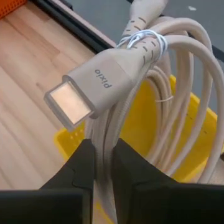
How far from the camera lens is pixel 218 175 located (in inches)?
10.82

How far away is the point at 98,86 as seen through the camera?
8.4 cm

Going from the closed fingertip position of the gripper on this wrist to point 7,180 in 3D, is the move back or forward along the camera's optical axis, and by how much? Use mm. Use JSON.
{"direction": "forward", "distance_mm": 138}

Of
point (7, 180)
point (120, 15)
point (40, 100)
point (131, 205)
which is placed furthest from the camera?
point (120, 15)

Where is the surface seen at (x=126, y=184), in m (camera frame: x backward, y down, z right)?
(-0.070, 0.025, 0.005)

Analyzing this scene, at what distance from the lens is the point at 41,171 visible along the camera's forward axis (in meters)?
0.256

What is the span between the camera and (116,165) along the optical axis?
0.265 ft

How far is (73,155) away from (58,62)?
0.914 ft

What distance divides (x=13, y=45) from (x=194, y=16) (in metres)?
1.604

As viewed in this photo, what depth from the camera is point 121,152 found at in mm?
89

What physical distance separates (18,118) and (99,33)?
195mm

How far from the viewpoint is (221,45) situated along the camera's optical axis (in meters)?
1.512

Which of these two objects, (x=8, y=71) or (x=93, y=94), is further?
(x=8, y=71)

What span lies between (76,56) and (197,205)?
327 mm

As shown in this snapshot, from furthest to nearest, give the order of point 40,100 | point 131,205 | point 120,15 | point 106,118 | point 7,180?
point 120,15 → point 40,100 → point 7,180 → point 106,118 → point 131,205

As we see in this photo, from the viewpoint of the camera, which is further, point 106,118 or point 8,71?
point 8,71

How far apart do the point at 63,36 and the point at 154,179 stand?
34.2 centimetres

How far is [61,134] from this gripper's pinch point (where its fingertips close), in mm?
109

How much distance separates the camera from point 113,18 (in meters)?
1.548

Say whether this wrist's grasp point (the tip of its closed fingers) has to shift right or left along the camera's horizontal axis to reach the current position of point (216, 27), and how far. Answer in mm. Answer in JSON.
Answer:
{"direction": "right", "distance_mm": 743}

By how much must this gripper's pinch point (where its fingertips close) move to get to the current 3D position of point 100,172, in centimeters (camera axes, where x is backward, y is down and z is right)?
(1.0, 1.1, 0.1)

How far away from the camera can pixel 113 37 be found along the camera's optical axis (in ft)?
4.848

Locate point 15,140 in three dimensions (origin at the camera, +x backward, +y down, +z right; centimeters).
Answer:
(-27.0, 4.1, -13.7)

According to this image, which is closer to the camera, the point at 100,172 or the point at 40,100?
the point at 100,172

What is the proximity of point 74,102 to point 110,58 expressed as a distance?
0.083ft

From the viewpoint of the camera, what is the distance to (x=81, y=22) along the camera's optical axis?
0.353 metres

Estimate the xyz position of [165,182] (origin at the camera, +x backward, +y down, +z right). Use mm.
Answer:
(-66, 22, 16)
